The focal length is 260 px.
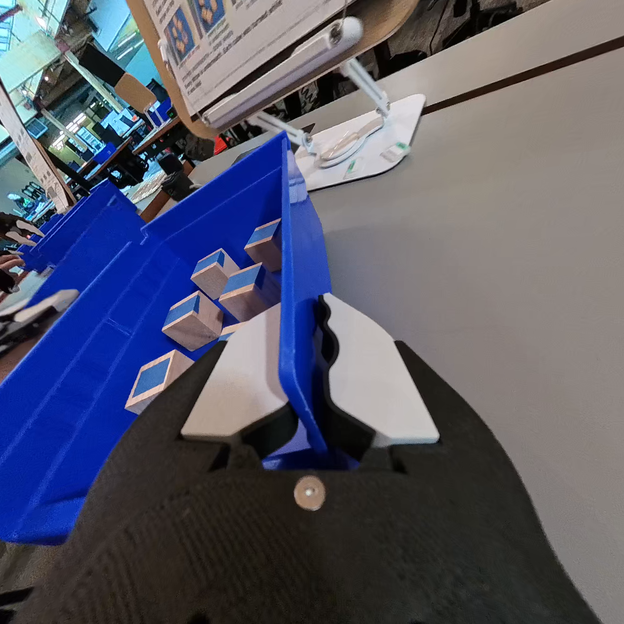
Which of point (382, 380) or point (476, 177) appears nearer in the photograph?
point (382, 380)

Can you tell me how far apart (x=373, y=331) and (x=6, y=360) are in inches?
19.96

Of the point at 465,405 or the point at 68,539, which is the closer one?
the point at 68,539

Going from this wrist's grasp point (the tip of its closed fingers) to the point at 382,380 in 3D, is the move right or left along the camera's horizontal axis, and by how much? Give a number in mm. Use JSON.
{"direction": "right", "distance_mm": 22}

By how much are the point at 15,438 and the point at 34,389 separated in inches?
1.19

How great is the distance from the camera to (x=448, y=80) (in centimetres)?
36.3

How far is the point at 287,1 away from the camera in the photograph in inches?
8.95

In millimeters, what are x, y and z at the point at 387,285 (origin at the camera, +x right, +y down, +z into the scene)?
(68, -24, 235)

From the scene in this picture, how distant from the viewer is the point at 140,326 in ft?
0.843

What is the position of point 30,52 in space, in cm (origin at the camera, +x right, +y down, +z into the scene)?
(-490.1, -452.7, 456.1)

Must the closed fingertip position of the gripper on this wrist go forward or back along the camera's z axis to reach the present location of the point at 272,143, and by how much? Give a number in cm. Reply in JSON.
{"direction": "forward", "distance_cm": 10.9}

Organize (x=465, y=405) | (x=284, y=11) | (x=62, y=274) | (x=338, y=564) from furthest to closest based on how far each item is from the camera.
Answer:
1. (x=62, y=274)
2. (x=284, y=11)
3. (x=465, y=405)
4. (x=338, y=564)

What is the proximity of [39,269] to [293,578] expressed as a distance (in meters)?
1.090

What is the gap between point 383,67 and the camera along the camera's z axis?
1.601m

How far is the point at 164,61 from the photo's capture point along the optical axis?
311mm

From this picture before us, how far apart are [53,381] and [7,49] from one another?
790.3 centimetres

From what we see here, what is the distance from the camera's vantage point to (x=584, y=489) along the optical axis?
121 millimetres

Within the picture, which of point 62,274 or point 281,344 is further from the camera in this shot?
point 62,274

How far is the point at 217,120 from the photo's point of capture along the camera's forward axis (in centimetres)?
32.6

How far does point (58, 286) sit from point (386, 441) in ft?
1.809

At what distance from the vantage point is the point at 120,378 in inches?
8.77

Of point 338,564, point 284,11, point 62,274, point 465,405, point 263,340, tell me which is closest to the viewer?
point 338,564

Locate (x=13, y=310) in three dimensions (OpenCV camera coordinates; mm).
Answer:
(-431, -3, 378)

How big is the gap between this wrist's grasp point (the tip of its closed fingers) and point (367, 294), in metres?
0.110

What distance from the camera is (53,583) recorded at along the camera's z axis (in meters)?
0.043

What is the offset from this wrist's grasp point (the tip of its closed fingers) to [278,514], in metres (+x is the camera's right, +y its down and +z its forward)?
(-0.006, 0.044, -0.098)

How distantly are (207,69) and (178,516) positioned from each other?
0.413 m
